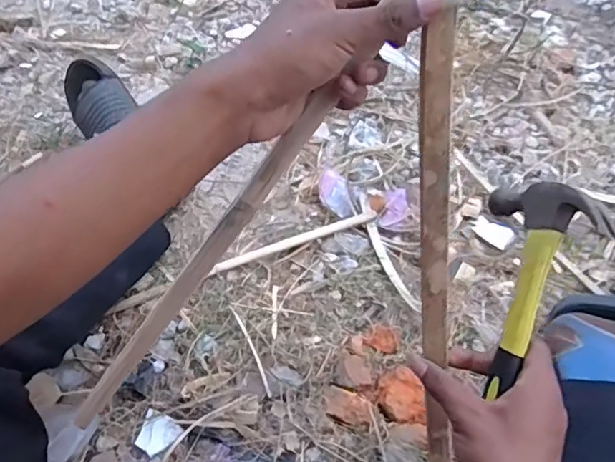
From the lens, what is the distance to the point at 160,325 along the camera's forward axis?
0.43 metres

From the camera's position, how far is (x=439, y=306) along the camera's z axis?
0.40m

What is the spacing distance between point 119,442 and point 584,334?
59.1 centimetres

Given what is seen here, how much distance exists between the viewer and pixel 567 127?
1093 mm

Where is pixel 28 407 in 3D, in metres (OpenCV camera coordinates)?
(-0.271, 0.171, 0.465)

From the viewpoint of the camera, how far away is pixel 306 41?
0.976 feet

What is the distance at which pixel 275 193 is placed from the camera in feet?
2.90

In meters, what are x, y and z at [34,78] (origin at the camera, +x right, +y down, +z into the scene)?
(-0.556, -0.309, 1.008)

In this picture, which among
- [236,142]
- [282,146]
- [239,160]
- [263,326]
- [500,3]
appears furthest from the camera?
[500,3]

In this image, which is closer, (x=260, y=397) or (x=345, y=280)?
(x=260, y=397)

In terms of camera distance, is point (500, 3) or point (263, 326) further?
point (500, 3)

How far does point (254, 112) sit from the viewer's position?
0.31 meters

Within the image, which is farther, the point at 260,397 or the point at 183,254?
the point at 183,254

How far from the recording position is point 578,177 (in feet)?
3.21

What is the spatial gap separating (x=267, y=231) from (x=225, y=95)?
0.55 meters

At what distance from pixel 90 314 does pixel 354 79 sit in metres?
0.44

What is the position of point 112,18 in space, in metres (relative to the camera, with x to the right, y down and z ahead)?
(-0.454, -0.486, 1.177)

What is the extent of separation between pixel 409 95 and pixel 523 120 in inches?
8.74

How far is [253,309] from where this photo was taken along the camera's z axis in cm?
72.6

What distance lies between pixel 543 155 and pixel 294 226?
0.49m

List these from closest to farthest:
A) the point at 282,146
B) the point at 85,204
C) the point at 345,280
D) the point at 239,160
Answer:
the point at 85,204
the point at 282,146
the point at 345,280
the point at 239,160

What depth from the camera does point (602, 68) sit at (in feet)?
3.95

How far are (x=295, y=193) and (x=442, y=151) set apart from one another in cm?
54.8
